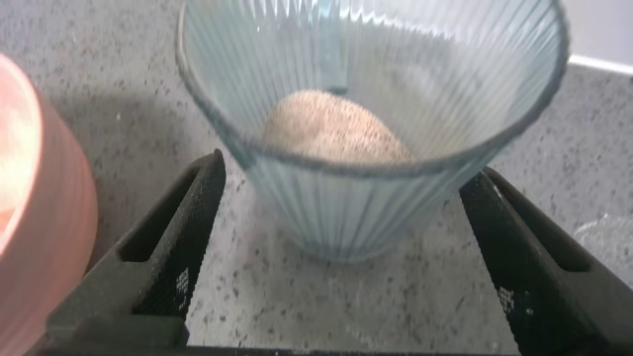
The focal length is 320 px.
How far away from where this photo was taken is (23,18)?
23.7 centimetres

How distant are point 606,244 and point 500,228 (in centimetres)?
10.7

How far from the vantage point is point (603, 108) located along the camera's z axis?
0.611ft

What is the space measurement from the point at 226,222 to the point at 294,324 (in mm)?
60

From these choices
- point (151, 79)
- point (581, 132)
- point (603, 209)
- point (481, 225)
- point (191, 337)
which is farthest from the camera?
point (151, 79)

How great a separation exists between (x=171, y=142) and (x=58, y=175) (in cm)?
8.2

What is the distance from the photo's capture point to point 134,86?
0.669 ft

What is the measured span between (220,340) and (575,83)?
24.5 cm

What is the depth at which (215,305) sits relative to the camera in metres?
0.14

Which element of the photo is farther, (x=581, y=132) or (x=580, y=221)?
(x=581, y=132)

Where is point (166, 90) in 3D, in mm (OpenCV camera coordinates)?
(-93, -57, 201)

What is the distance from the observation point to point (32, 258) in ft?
0.31

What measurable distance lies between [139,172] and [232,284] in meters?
0.08

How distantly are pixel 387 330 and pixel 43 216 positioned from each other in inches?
5.22

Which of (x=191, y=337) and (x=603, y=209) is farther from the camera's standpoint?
(x=603, y=209)

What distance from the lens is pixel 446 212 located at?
161 mm

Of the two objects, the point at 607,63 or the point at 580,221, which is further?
the point at 607,63

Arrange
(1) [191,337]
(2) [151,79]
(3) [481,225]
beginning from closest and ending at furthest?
(3) [481,225] → (1) [191,337] → (2) [151,79]

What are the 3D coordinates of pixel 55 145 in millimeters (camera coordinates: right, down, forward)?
(-86, -12, 105)

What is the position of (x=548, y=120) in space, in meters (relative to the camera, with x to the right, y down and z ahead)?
(0.136, -0.036, 0.184)

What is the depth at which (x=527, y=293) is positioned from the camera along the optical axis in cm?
7.8

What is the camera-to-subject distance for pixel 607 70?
198 mm

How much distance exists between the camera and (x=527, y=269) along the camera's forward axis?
78 millimetres
